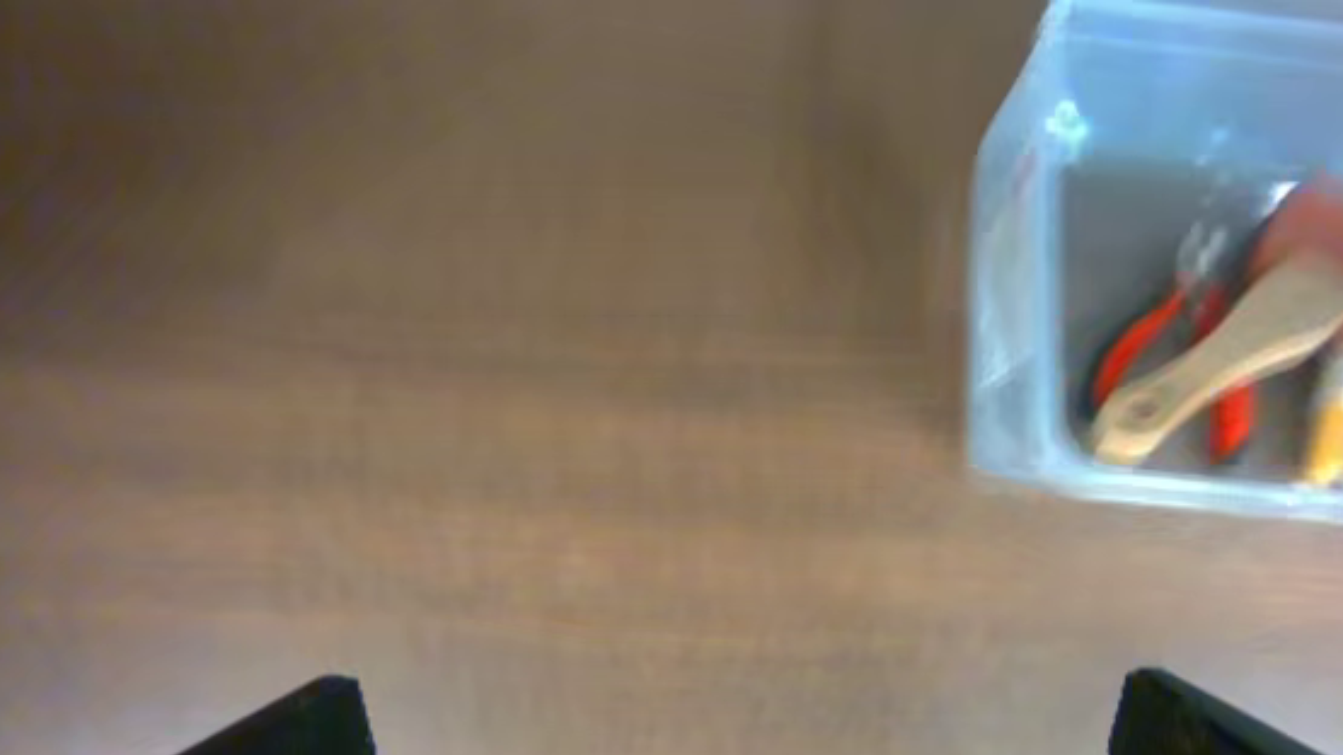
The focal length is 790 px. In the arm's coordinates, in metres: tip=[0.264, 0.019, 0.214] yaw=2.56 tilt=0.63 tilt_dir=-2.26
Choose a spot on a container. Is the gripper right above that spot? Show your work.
Container: pixel (1184, 105)
Going straight down, the gripper lands at: (702, 612)
Error right in the image ~ 0.202 m
Error up in the image ~ 0.214 m
Image right, in the arm's axes = (cos(yaw), sin(yaw)) = (cos(2.56), sin(2.56)) = (-0.836, 0.549)
Image up, in the arm's axes = (-sin(yaw), cos(yaw)) = (-0.549, -0.836)
Move = error right * image right + error up * image up = 0.202 * (-0.836, 0.549) + 0.214 * (-0.549, -0.836) = (-0.286, -0.068) m
New position = tip + move = (0.264, 0.019) + (-0.286, -0.068) = (-0.022, -0.049) m
Length of the move = sqrt((-0.286)**2 + (-0.068)**2) = 0.294 m
Lined up (within 0.02 m)? 0.294 >= 0.02, so no
